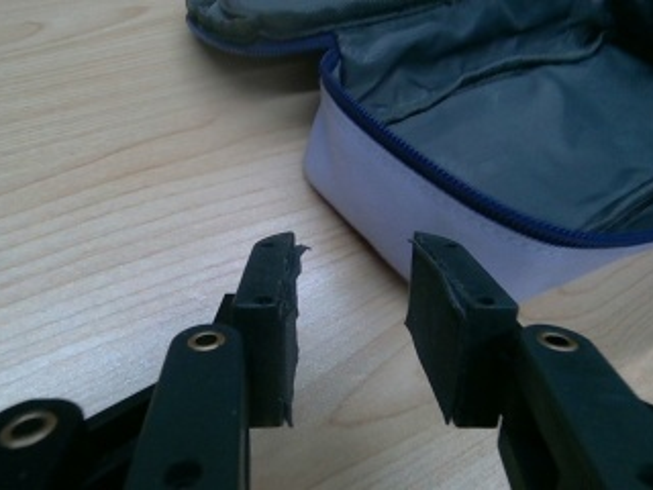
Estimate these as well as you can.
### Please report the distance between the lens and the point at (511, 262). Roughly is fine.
0.12 meters

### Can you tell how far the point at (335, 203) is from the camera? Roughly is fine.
0.16 meters

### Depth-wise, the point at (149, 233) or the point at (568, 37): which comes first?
the point at (149, 233)

